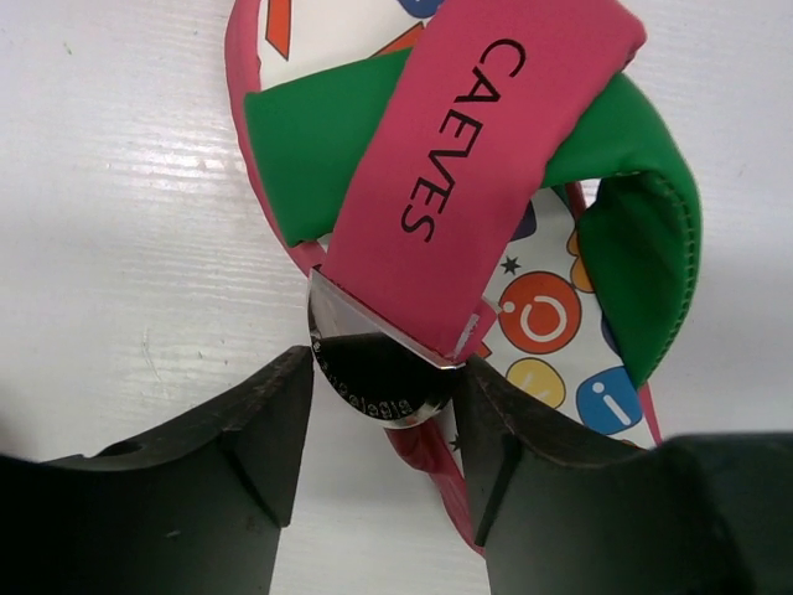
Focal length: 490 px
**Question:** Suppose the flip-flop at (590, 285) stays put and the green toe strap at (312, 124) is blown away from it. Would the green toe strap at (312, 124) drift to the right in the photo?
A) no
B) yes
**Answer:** A

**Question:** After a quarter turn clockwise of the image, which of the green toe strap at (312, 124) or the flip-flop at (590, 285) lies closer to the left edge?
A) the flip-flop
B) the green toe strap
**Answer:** A

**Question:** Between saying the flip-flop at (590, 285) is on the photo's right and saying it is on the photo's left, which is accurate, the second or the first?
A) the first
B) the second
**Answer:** A

